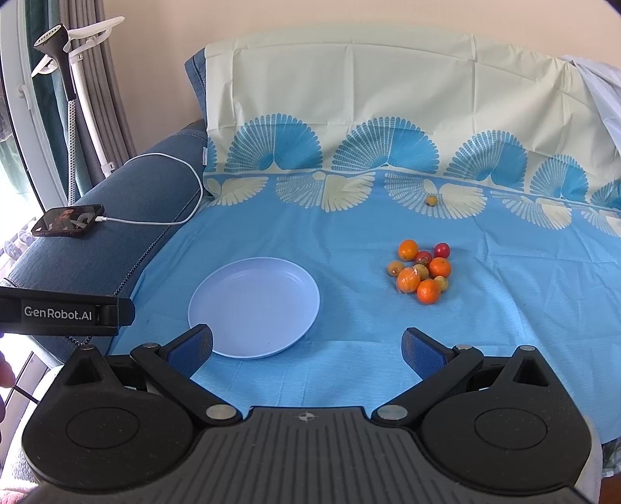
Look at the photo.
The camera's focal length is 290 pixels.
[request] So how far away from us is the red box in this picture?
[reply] no red box in this image
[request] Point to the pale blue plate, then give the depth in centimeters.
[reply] 254,306, 42.7cm
